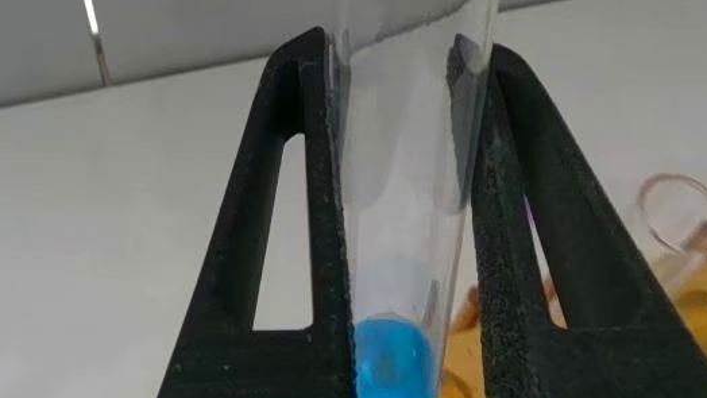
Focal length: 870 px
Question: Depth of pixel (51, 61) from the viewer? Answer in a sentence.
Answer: In camera coordinates, pixel (51, 61) has a depth of 39.2 centimetres.

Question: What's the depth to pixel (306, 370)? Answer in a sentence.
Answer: Measured from the camera, pixel (306, 370) is 8.1 centimetres away.

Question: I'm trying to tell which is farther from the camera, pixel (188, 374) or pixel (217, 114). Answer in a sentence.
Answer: Of pixel (188, 374) and pixel (217, 114), the one farther from the camera is pixel (217, 114).

